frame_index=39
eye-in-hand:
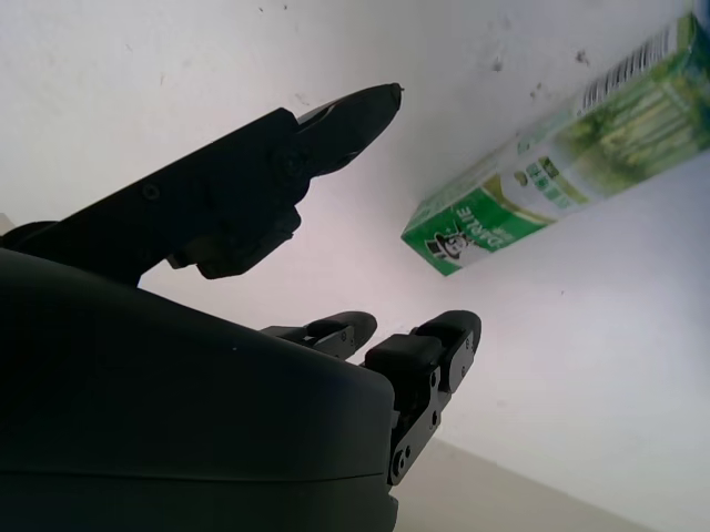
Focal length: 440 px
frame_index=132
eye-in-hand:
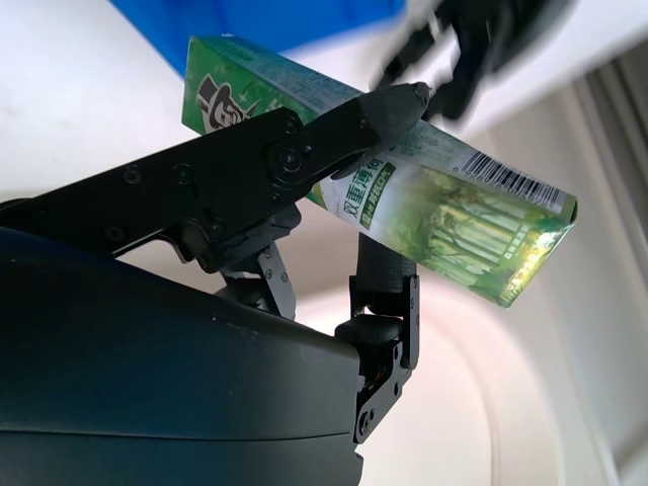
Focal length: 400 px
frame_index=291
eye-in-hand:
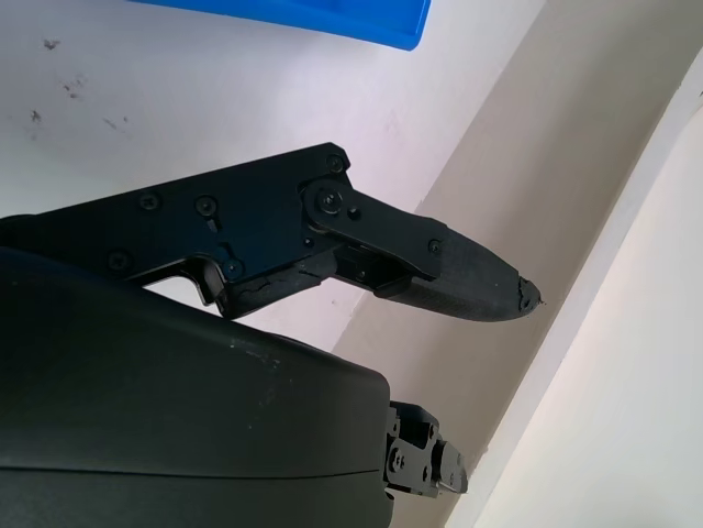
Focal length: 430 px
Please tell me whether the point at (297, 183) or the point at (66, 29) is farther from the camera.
the point at (66, 29)
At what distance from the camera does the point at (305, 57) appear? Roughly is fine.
24 cm
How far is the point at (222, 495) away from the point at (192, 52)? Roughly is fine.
19 cm
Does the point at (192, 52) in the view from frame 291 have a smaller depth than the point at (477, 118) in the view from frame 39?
nope
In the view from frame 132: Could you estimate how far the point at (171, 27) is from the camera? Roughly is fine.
26 cm
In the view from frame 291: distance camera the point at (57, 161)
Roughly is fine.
17 cm
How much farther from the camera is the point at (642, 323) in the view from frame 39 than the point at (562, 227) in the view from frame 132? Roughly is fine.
10 cm
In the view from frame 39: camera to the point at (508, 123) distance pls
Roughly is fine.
16 cm
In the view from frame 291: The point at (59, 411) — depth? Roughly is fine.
5 cm
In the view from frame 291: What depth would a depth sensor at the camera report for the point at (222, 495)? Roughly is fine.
6 cm
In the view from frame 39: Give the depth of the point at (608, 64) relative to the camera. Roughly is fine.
14 cm
